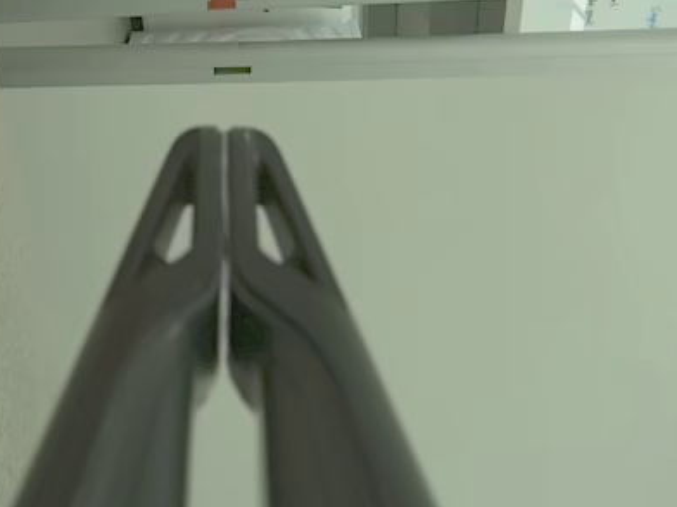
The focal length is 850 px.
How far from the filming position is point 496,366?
1024 mm

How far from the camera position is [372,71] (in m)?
0.78

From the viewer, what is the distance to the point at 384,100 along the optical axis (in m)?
0.80

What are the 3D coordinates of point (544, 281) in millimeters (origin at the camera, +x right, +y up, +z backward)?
(214, -25, -951)

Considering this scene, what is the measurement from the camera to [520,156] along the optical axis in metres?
0.85

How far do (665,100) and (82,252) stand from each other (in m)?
0.59

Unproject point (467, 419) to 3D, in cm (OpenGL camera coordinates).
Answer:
(14.6, -19.1, -107.5)

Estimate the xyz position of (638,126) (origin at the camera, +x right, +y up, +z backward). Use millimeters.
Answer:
(280, 123, -839)

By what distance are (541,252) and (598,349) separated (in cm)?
15.8

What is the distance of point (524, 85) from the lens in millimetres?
803

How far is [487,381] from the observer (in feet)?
3.40

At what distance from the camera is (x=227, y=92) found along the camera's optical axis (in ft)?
2.55

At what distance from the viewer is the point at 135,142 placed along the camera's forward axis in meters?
0.80

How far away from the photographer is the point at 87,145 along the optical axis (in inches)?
31.49
